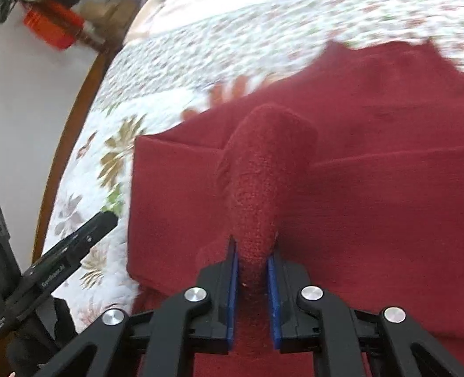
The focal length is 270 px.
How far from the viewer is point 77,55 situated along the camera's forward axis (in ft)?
5.489

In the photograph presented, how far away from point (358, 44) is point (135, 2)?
2256 mm

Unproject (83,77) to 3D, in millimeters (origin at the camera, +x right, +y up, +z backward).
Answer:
(-1207, 861, -1788)

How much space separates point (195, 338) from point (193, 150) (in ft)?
0.739

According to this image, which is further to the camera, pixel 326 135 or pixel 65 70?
pixel 65 70

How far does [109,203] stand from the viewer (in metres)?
0.397

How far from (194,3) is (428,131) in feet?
1.772

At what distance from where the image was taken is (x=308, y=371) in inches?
6.95

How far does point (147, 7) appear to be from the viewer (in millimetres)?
639

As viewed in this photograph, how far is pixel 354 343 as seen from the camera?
0.177ft

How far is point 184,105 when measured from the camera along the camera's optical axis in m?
0.366

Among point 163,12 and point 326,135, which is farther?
point 163,12

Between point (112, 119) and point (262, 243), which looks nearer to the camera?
point (262, 243)

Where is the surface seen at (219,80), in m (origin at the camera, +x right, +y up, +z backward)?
(-0.019, 0.147, -0.349)

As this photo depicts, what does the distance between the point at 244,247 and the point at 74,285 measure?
42.9 centimetres

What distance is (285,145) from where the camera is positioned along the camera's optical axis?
0.411 ft

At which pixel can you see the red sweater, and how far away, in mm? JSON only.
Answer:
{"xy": [427, 207], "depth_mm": 163}

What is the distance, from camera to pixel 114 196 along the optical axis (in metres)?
0.394
